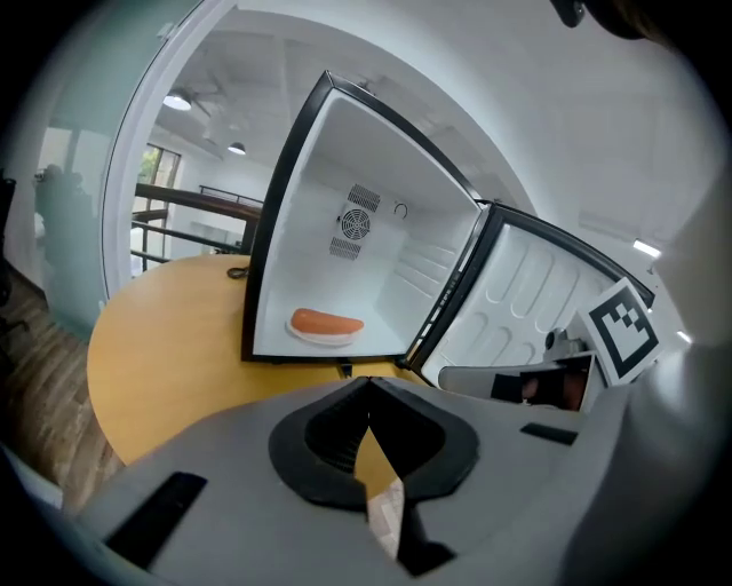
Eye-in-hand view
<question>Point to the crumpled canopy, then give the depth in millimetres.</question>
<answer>I don't see the crumpled canopy anywhere in the frame.</answer>
<question>Not the pixel distance, the real one: how far is point (480, 353) from point (412, 330)?</question>
<answer>181 mm</answer>
<question>The plate is how far from the camera?</question>
<answer>340 mm</answer>
